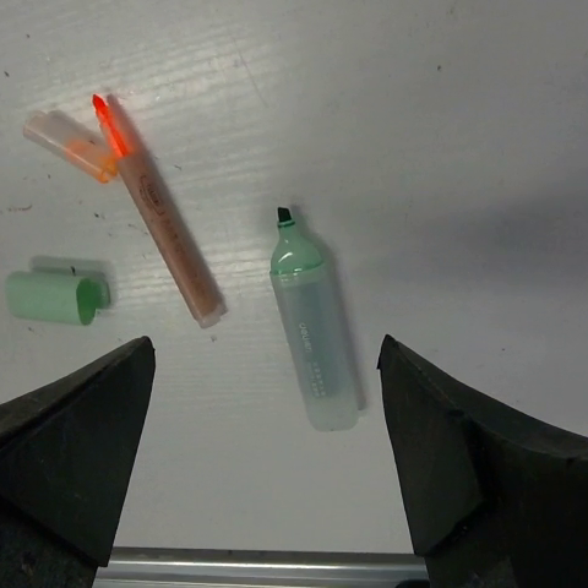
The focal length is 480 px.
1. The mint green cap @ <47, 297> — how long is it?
4.7 centimetres
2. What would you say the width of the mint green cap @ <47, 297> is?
2.2 centimetres
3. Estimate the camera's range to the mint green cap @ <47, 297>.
22.1 centimetres
